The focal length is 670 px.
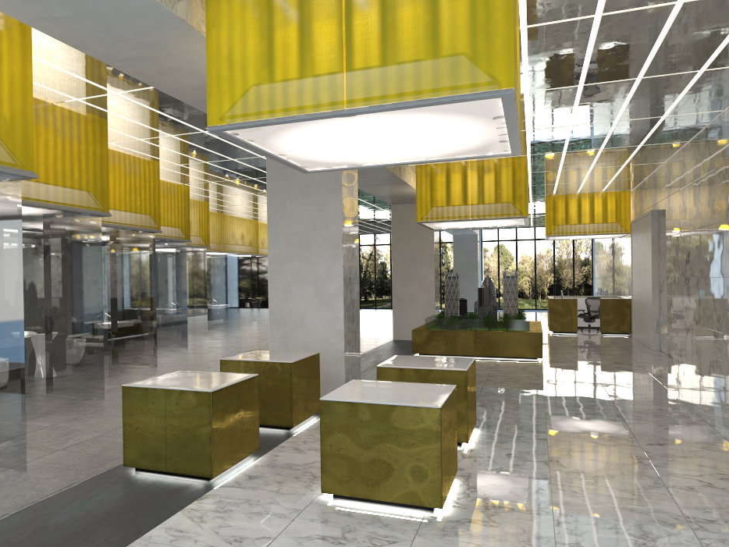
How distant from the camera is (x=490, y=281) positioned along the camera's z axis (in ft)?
83.1

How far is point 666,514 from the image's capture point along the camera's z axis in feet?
25.5

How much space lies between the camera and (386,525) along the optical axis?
6.88m

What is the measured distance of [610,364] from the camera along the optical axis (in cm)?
2059

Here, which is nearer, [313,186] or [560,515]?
[560,515]

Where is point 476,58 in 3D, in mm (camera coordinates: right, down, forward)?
(985, -1960, 6544)

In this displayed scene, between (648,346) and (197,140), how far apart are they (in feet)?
56.4

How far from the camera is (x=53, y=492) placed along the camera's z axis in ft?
23.5

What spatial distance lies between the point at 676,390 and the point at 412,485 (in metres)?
10.6

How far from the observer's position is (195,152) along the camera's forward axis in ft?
56.9

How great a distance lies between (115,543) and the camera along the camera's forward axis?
5.90 m

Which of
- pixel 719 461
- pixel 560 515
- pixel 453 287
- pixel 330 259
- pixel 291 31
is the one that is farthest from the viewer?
pixel 453 287

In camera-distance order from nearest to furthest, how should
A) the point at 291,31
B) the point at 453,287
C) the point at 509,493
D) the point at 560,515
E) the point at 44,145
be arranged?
the point at 291,31 → the point at 560,515 → the point at 509,493 → the point at 44,145 → the point at 453,287

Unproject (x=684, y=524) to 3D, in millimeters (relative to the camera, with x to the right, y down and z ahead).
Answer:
(3066, 2497, 7489)

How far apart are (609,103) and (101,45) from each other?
35.1ft

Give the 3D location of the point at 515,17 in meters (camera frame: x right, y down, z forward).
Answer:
(1.45, -2.55, 7.23)

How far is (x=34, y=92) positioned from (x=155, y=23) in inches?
206

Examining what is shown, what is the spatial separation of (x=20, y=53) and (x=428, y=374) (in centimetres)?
717

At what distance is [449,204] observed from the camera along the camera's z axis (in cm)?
2112

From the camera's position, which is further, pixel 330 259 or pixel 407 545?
pixel 330 259

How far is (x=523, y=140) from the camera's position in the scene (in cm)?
1822

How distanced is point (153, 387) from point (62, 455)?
2.16m
